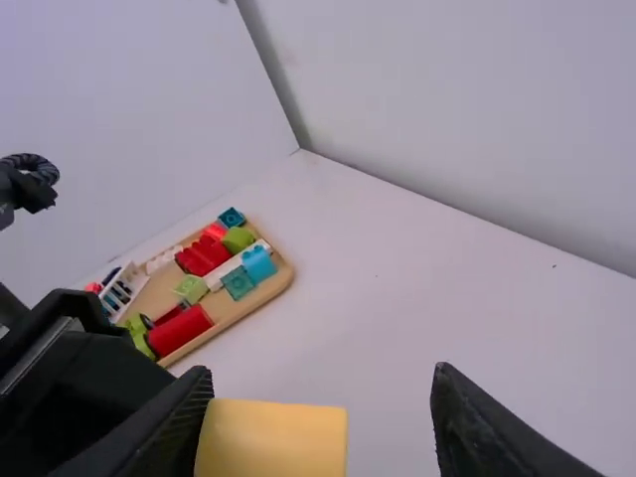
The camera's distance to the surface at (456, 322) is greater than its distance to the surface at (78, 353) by 226mm.
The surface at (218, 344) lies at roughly 427mm from the camera.
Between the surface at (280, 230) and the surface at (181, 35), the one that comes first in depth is the surface at (280, 230).
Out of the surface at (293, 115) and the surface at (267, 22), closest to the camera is the surface at (267, 22).
